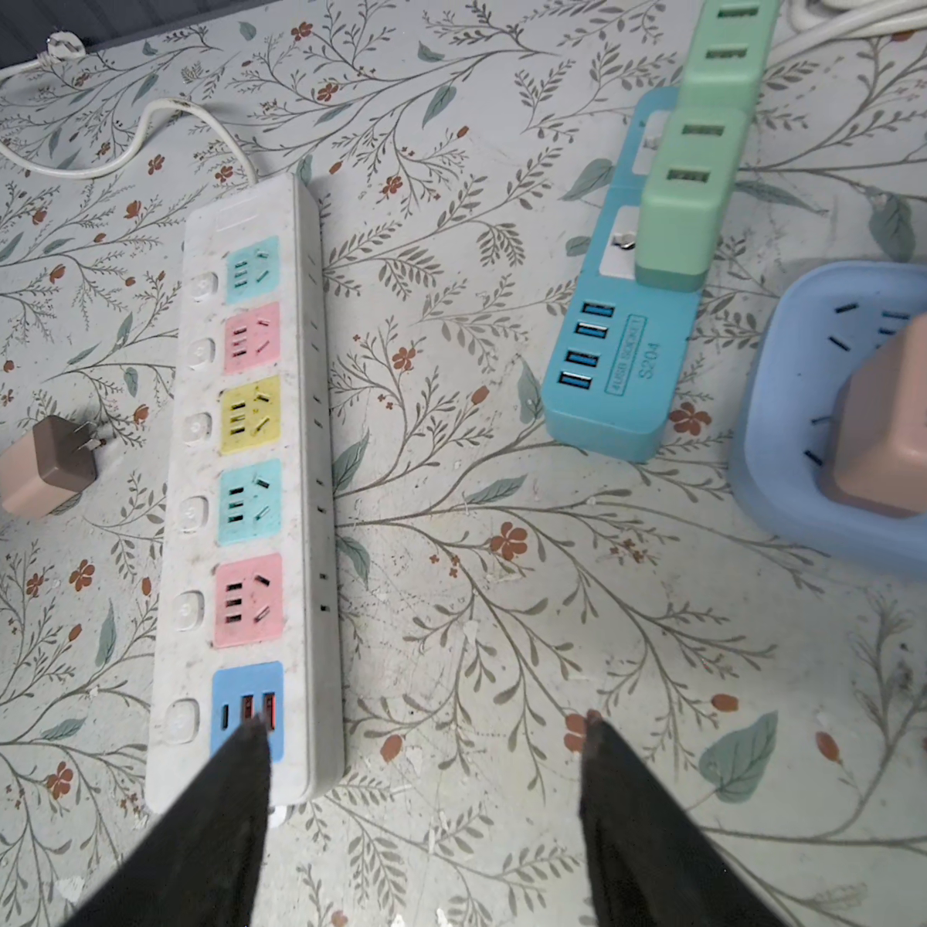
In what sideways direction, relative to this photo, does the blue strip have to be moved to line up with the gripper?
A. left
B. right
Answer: A
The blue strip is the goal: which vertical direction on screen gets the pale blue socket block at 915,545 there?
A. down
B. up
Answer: B
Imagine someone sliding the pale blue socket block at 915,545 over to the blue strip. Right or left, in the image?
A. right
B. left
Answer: B
